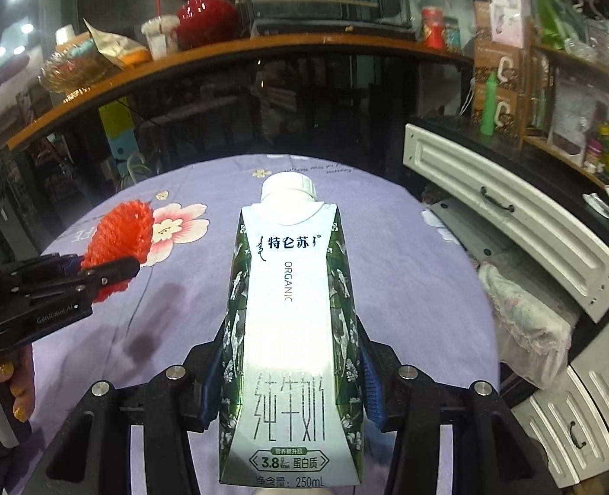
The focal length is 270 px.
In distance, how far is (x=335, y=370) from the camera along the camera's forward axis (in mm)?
77

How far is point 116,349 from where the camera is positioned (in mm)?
212

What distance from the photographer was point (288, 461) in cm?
6.1

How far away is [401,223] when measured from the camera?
33.4cm

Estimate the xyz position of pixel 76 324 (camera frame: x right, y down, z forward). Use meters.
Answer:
(-0.288, 0.096, 0.234)

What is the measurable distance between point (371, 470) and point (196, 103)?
1.972 metres

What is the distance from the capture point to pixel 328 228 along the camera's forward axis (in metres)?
0.109

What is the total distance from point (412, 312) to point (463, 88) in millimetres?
1016

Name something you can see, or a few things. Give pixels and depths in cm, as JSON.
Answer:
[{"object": "white screw cap", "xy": [288, 185], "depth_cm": 12.2}]

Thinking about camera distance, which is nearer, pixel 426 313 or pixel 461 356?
pixel 461 356

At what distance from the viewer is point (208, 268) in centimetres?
29.9

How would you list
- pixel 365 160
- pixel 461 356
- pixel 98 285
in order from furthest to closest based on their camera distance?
1. pixel 365 160
2. pixel 461 356
3. pixel 98 285

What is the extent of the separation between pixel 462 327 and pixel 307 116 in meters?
1.614

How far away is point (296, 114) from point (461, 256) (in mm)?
1609

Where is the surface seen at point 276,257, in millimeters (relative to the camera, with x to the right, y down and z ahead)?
(-11, 4, 101)

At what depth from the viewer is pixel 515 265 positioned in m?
0.588

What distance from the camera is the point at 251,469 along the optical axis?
0.059m

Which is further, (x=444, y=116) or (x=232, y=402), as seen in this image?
(x=444, y=116)
